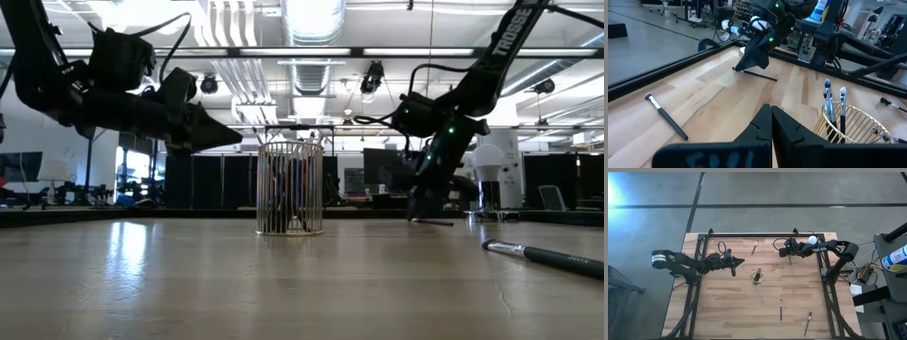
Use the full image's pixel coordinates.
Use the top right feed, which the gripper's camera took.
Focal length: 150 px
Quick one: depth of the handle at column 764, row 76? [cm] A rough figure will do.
~46 cm
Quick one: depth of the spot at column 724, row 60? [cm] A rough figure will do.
~50 cm
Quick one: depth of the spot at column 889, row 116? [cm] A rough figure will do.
~41 cm
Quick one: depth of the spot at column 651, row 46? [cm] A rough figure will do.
~236 cm
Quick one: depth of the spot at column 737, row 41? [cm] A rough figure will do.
~65 cm
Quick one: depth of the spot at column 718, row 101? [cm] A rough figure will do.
~31 cm
